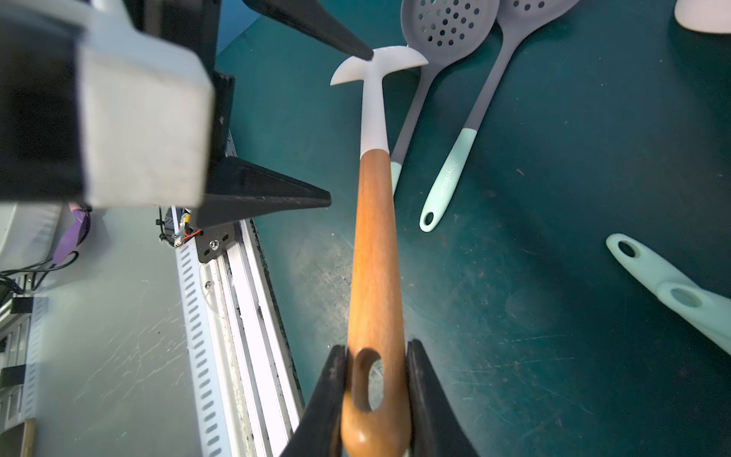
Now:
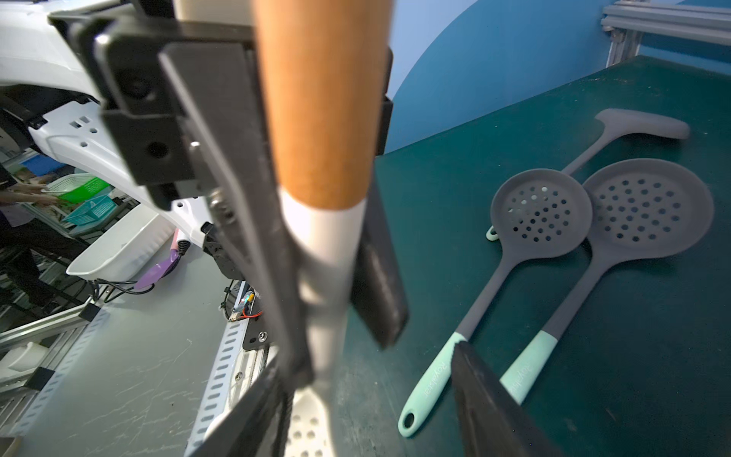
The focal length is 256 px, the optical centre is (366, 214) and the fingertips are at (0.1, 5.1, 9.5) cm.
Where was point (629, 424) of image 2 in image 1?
[534, 174]
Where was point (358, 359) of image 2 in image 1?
[312, 223]
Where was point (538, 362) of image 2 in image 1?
[463, 155]
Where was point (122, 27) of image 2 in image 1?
out of view
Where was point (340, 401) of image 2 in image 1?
[306, 261]
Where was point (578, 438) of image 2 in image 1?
[497, 198]
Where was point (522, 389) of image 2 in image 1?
[452, 183]
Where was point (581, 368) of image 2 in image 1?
[497, 145]
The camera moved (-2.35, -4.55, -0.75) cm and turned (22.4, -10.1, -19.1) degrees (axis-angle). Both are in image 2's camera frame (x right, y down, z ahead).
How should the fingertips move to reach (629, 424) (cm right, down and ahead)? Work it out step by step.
In image 1: (534, 174)
Lens distortion: small, but non-square pixels can throw off triangulation
Depth ≈ 19.9 cm
Right of the camera ≈ 20.4 cm
Down from the camera ≈ 15.3 cm
From the fingertips = (right, down, depth) - fingertips = (20.4, 15.3, 19.9) - (0.1, 5.1, 9.5) = (20.3, 10.2, 10.4) cm
Between the fingers? no
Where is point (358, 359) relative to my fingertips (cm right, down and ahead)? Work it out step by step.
In image 1: (312, 223)
Lens distortion: small, but non-square pixels can throw off triangulation
Depth ≈ 30.7 cm
Right of the camera ≈ -0.9 cm
Down from the camera ≈ 16.3 cm
From the fingertips = (right, down, depth) - fingertips = (-0.9, 16.3, 30.7) - (0.1, 5.1, 9.5) = (-1.0, 11.2, 21.2) cm
Between the fingers? no
